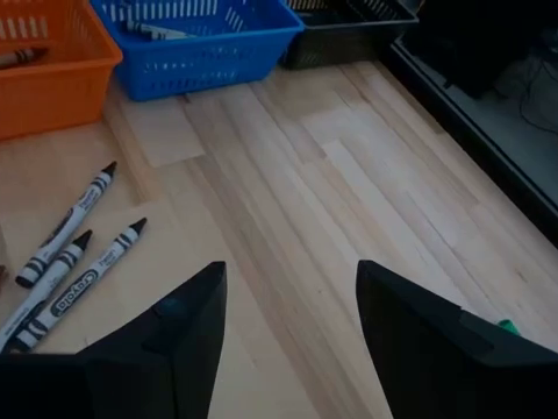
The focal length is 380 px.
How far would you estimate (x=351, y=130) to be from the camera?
344 millimetres

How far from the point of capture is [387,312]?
8.6 cm

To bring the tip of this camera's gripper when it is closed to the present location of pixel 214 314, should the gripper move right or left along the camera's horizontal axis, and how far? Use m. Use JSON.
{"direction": "left", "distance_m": 0.018}

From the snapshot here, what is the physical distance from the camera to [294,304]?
0.230 m

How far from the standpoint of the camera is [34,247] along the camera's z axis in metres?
0.195

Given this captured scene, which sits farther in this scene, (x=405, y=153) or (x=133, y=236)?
(x=405, y=153)

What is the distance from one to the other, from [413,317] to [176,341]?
0.045 metres

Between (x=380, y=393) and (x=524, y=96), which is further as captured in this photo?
(x=524, y=96)

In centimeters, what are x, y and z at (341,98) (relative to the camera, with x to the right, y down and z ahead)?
(5.9, -10.7, 36.6)

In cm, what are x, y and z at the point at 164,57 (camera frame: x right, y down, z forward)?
(-7.7, -10.2, 24.8)

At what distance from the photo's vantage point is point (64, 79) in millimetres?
205

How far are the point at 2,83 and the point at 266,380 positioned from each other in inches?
8.18

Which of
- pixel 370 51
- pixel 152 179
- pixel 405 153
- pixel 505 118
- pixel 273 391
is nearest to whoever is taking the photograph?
pixel 273 391

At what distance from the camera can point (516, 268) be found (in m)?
0.316

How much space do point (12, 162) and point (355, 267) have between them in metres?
0.228

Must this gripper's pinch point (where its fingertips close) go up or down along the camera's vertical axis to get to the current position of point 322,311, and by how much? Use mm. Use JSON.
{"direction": "down", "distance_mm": 44}

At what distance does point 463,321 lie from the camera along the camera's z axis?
7.0 cm

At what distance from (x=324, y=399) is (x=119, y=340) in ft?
0.567

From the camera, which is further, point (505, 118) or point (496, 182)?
point (505, 118)

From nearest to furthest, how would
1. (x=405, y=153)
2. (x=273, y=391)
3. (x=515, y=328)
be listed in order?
(x=273, y=391) < (x=515, y=328) < (x=405, y=153)

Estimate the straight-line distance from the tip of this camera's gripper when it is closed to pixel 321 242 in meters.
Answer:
0.155

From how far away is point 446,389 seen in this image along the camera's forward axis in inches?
2.57

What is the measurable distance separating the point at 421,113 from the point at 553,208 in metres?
0.147

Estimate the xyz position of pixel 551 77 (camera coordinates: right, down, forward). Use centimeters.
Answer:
(162.9, -79.0, 234.2)

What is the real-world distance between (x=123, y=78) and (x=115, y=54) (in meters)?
0.050

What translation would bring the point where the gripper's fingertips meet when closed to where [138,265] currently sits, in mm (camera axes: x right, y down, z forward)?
(-83, 13, 99)

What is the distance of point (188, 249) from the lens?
226 mm
